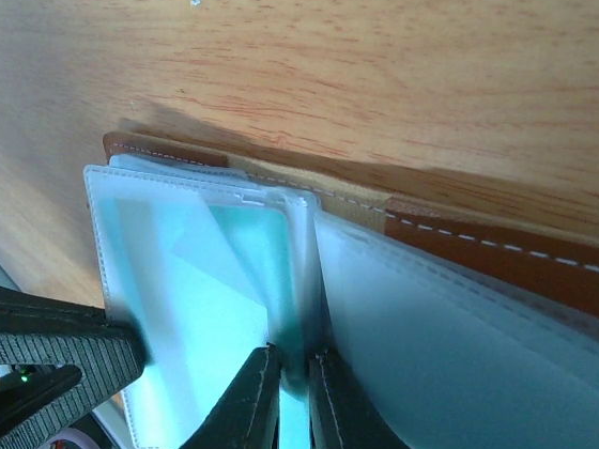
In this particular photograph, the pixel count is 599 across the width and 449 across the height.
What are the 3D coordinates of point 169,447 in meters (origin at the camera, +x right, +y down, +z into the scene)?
(-0.042, 0.072, 0.134)

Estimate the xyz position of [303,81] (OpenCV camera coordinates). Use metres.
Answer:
(0.001, -0.026, 0.077)

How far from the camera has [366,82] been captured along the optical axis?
0.225 feet

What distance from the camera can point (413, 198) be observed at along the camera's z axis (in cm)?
6.9

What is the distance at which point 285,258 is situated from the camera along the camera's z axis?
8.3 centimetres

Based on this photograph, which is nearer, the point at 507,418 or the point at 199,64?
the point at 507,418

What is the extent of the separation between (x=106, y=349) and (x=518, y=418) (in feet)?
0.32

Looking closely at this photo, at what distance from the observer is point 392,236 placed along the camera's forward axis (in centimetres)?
7.3

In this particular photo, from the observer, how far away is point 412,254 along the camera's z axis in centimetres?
6.9

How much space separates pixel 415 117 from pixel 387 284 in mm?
27

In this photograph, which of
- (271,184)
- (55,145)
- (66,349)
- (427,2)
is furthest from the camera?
(55,145)

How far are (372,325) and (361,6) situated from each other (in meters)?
0.05

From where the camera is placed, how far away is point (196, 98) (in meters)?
0.10

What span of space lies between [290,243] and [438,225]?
28 millimetres

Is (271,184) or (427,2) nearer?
(427,2)

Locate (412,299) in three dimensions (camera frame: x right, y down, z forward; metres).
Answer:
(0.018, 0.012, 0.067)

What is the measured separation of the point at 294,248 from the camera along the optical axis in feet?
0.27

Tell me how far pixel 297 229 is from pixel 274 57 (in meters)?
0.03

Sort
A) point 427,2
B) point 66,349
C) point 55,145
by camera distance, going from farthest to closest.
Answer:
point 55,145
point 66,349
point 427,2

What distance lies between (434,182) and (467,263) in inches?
0.54

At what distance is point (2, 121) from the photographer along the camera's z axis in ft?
0.73

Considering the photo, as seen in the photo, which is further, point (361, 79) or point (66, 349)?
point (66, 349)

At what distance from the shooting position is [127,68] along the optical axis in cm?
11.8
